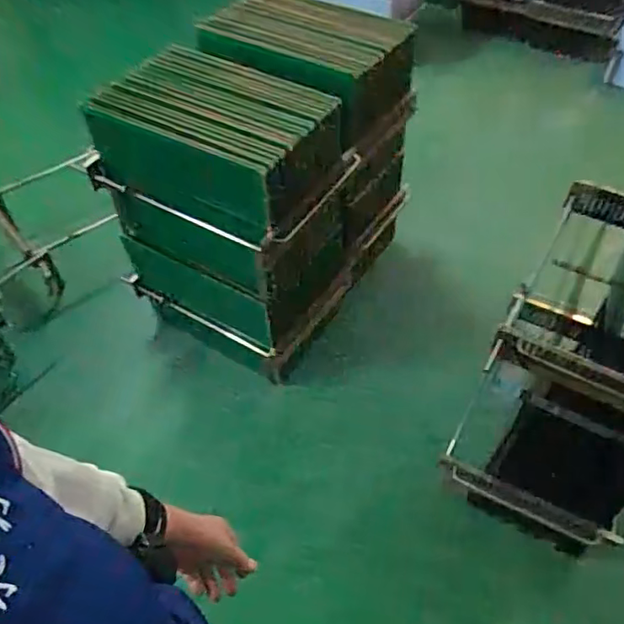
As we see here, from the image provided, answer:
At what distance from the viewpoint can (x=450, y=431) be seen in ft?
5.724

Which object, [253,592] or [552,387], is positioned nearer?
[552,387]

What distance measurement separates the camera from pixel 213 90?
150.0 centimetres

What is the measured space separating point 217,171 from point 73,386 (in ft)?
3.688

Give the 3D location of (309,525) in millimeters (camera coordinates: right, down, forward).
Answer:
(-8, 653, 1745)

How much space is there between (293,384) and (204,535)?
114.9cm

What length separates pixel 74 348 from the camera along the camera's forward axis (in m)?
2.018

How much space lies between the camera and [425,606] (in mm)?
1551

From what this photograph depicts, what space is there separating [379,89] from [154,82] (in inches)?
23.72

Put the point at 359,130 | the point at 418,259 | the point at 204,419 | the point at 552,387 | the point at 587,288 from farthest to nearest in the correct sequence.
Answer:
the point at 418,259
the point at 204,419
the point at 359,130
the point at 587,288
the point at 552,387

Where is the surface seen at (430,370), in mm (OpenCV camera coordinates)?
(376, 184, 1806)

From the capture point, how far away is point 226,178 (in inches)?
50.91

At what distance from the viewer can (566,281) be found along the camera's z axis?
159.7 centimetres

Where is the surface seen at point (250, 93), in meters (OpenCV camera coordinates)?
(-0.149, -0.534, 1.420)

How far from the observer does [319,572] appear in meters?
1.672

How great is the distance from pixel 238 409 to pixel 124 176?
86.2 centimetres

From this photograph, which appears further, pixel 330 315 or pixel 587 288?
pixel 330 315

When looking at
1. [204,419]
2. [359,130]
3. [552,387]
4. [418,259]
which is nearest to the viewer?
[552,387]

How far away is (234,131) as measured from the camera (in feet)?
4.218

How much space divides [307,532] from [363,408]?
16.43 inches

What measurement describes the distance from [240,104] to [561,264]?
3.118 ft

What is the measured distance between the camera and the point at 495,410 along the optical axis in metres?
1.669

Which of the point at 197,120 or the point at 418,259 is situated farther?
the point at 418,259
